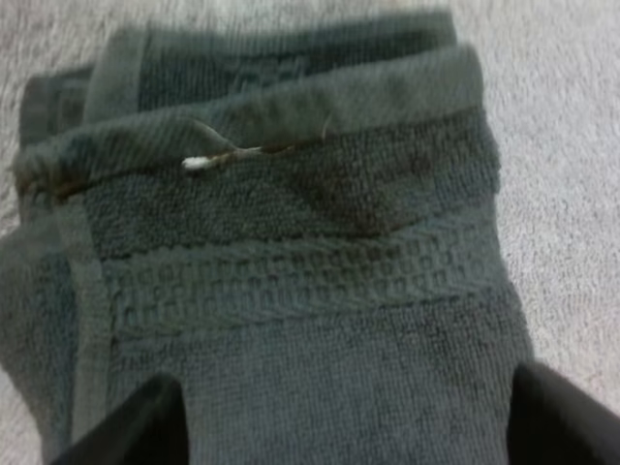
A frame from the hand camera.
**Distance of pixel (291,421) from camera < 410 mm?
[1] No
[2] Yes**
2

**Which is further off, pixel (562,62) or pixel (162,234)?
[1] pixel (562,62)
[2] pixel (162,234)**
1

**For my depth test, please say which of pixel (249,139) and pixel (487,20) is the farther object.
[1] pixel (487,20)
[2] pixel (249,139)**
1

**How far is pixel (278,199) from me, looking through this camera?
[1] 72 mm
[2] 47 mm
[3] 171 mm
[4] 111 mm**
3

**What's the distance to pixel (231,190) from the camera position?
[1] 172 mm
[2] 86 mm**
1

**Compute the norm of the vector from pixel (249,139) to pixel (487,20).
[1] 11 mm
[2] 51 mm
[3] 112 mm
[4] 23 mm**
3

